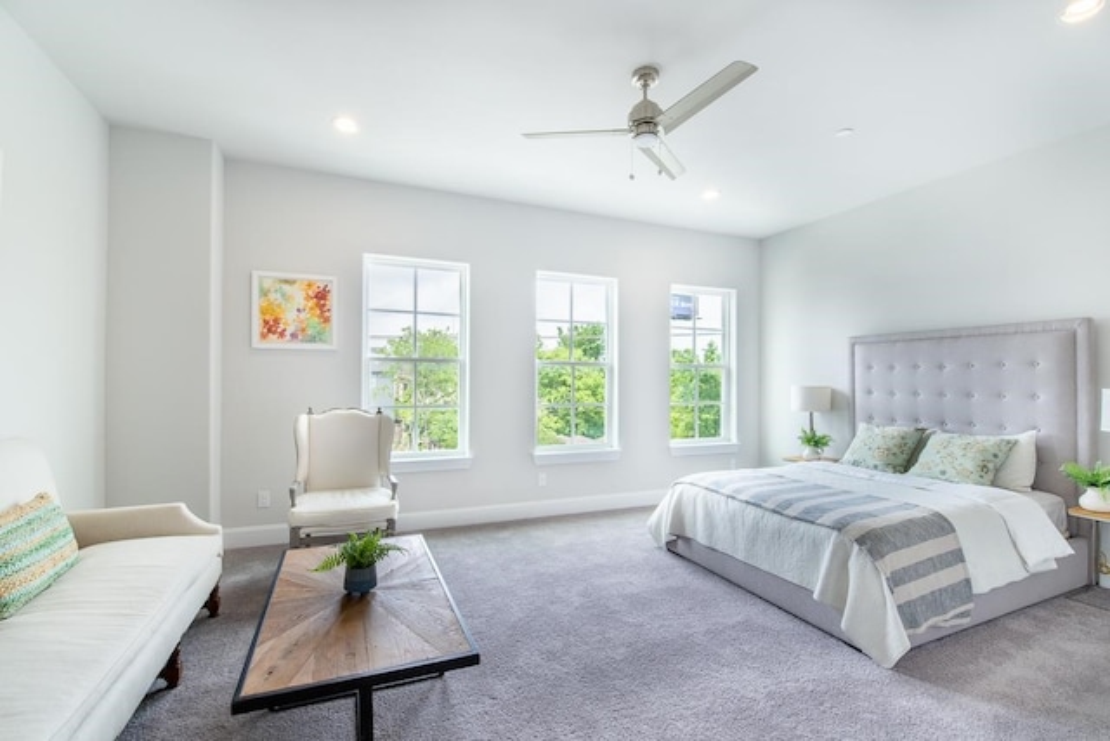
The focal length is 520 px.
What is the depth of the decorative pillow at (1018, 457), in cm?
332.6
